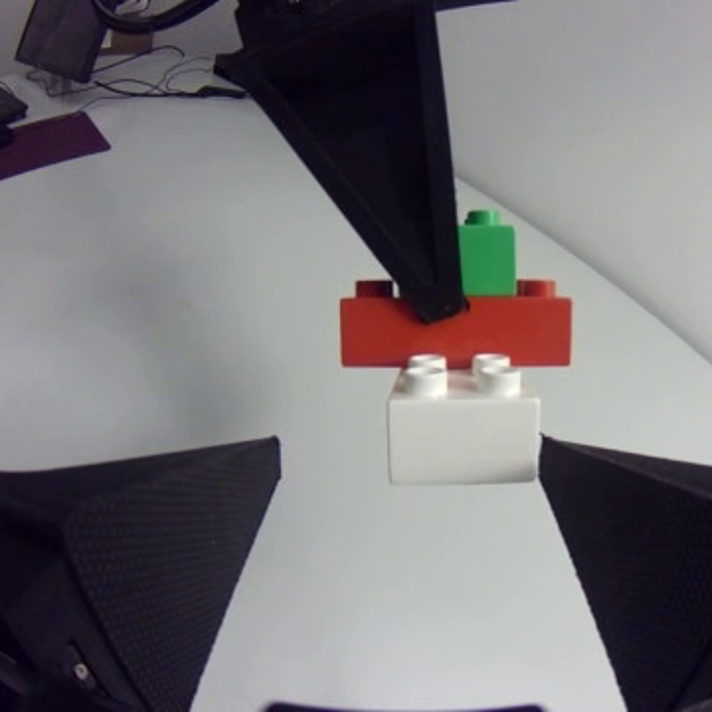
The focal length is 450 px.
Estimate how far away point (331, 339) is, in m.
0.380
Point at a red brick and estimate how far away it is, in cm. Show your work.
Position in the image: (453, 327)
Endpoints: (340, 323), (570, 328)
Span in pixels = √((570 - 340)² + (328 - 323)²) = 230 px
Actual span ≈ 6.3 cm
Distance from the camera = focal length · actual span / span in pixels = 450 · 6.3 / 230 = 12.3 cm
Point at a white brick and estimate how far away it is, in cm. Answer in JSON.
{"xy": [467, 424], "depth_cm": 9.3}
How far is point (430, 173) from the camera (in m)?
0.102
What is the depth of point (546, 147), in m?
0.664
